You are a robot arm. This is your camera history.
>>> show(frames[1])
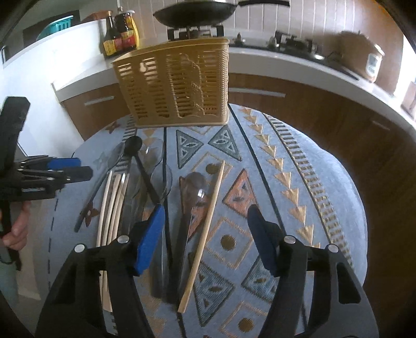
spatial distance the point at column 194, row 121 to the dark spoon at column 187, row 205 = 0.15 meters
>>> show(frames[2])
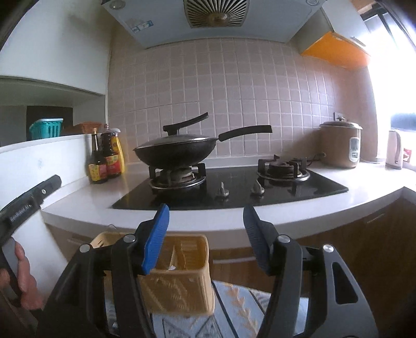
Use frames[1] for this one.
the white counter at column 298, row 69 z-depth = 0.26 meters
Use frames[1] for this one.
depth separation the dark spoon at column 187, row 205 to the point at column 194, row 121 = 0.08 meters
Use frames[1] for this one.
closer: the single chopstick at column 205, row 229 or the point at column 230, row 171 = the single chopstick at column 205, row 229
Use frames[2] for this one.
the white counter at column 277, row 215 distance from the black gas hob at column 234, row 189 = 0.19 meters
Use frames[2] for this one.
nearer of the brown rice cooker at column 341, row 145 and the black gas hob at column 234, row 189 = the black gas hob
